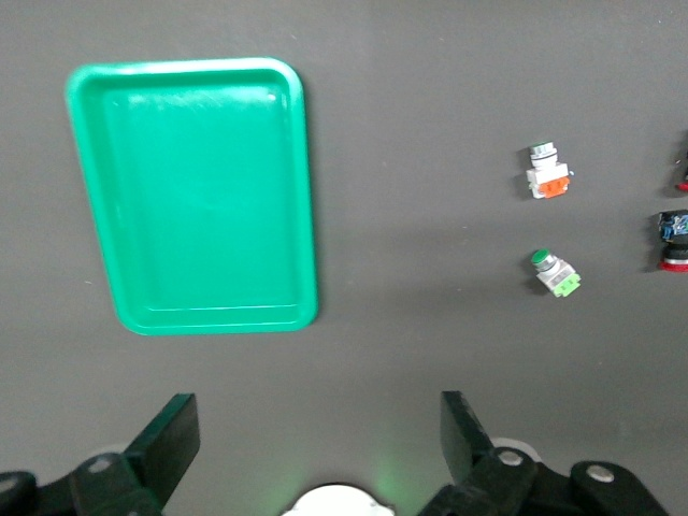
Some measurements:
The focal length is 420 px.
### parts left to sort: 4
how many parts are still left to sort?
4 parts

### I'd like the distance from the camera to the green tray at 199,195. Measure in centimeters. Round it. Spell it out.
fifty-three centimetres

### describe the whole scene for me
A shallow green tray sits on a plain grey surface, with a few small white, black and coloured parts off to the right. Two black gripper fingers and a white rounded piece show along the bottom edge.

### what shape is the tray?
It's roughly rectangular with rounded corners.

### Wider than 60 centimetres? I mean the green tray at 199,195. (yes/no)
no

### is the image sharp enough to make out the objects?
Yes, fairly sharp

